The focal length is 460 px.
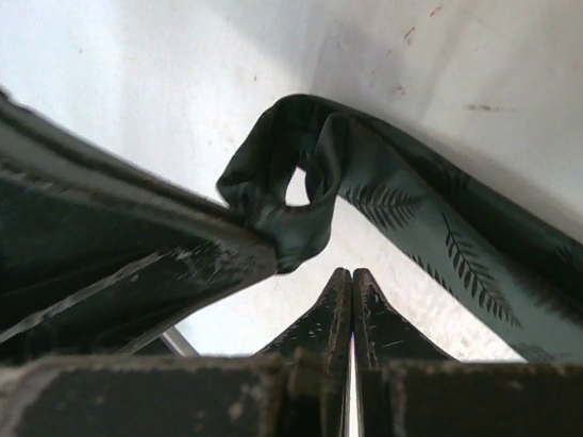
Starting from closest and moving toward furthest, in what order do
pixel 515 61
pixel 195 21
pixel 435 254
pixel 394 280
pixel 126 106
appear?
1. pixel 515 61
2. pixel 435 254
3. pixel 394 280
4. pixel 195 21
5. pixel 126 106

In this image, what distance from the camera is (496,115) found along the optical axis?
13.8 cm

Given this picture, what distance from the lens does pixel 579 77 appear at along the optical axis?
118 mm

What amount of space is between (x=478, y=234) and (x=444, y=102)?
0.152 feet

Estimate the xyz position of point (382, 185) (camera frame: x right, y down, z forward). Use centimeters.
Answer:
(3.4, -1.2, 16.8)

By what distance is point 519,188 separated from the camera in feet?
0.460

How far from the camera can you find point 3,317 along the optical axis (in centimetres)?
11.4

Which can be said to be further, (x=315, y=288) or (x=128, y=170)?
(x=315, y=288)

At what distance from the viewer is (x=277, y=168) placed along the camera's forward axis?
6.93 inches

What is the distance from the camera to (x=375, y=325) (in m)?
0.092

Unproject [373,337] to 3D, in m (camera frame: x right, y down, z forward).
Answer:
(0.016, 0.023, 0.086)

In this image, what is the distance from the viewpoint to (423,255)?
0.547 feet

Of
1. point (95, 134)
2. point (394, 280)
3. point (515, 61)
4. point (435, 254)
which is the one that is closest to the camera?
point (515, 61)

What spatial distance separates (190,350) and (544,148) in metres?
0.290

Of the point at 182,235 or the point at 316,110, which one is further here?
the point at 316,110

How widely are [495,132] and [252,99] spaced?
114 mm

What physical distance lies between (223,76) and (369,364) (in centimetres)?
18.1

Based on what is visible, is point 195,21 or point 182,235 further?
point 195,21

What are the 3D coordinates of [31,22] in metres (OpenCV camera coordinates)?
(-0.181, -0.138, 0.347)

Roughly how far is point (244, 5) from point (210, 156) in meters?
0.082

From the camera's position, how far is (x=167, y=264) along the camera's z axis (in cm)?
13.2

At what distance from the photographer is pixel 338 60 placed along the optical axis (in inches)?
6.85

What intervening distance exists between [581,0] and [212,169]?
0.188 metres
